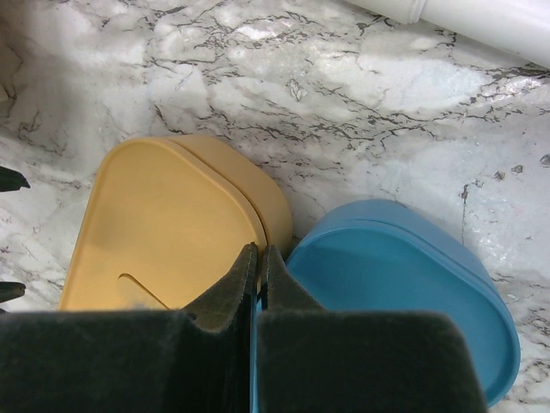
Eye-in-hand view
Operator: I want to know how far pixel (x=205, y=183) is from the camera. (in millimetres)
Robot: 153mm.
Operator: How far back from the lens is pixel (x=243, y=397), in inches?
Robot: Looks like 2.8in.
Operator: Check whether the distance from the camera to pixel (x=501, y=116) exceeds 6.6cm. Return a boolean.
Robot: True
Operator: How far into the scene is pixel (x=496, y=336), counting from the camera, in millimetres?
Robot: The camera is 130mm from pixel (x=496, y=336).
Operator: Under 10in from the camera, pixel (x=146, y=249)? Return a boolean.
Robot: True
